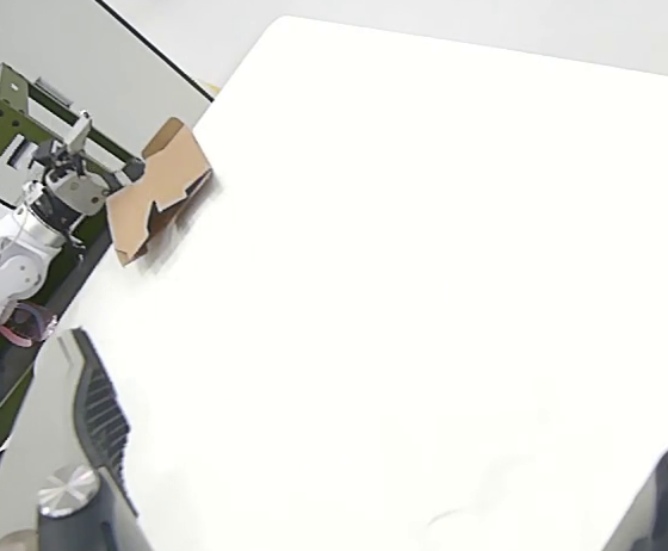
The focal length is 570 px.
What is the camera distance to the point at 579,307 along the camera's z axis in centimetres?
31.3

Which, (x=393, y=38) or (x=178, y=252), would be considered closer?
(x=393, y=38)

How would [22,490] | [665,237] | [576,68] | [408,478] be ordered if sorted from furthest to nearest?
[576,68] > [408,478] > [665,237] > [22,490]

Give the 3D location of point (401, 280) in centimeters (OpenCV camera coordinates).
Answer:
(4.7, 0.5, 41.9)

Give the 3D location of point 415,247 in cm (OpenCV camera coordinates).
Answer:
(5.8, -2.0, 42.5)

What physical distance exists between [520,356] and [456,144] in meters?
0.195

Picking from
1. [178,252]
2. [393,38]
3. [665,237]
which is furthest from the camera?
[178,252]

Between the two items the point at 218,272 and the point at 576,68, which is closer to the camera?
the point at 576,68

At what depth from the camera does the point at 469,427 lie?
327 millimetres

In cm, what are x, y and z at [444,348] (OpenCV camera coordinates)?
(6.9, 4.9, 36.5)

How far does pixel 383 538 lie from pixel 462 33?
5.308 feet

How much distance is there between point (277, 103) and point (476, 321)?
0.433m

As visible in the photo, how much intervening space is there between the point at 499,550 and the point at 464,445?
2.44 inches

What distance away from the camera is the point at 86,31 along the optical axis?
1.671 metres

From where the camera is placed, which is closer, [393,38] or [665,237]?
[665,237]

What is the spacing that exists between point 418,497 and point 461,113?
0.301m

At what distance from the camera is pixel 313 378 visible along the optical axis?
43.5 cm

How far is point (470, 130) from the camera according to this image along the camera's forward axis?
0.443 meters

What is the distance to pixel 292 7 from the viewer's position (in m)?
2.538

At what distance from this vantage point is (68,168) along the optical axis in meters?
0.805

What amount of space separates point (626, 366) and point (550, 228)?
4.26 inches

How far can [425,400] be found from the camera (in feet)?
1.170

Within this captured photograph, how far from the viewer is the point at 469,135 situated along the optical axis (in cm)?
44.1
